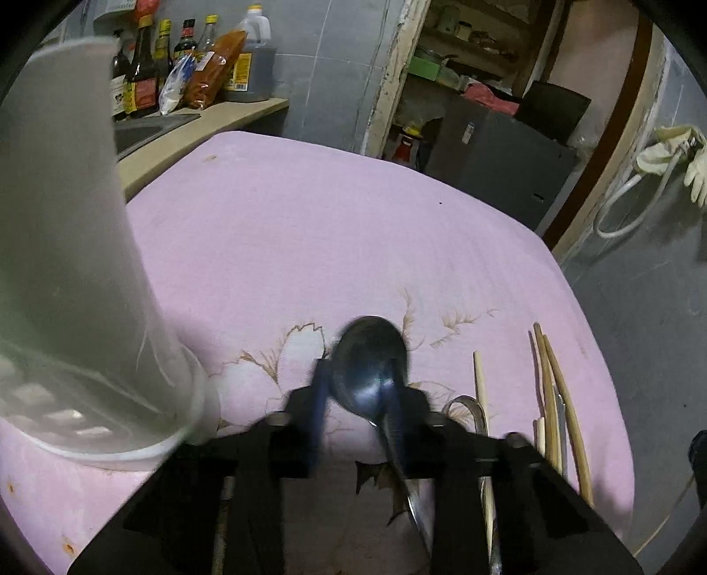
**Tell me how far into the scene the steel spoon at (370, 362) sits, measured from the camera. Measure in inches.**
4.4 in

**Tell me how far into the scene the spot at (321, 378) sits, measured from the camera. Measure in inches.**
4.3 in

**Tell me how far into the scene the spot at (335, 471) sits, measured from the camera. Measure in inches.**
3.8 in

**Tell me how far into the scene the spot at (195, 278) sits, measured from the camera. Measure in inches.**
5.6 in

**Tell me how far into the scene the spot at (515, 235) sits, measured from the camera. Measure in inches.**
10.8 in

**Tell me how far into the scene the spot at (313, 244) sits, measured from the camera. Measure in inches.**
7.0 in

